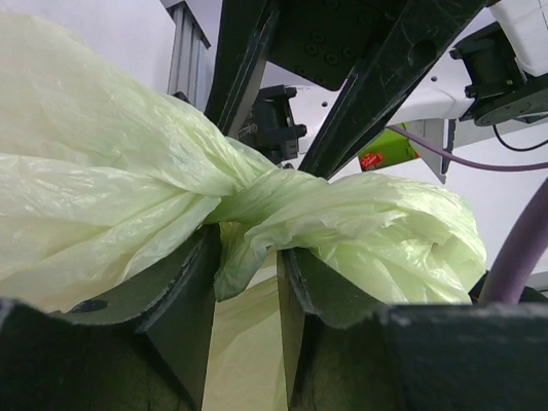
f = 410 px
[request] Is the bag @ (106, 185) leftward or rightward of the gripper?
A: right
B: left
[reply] B
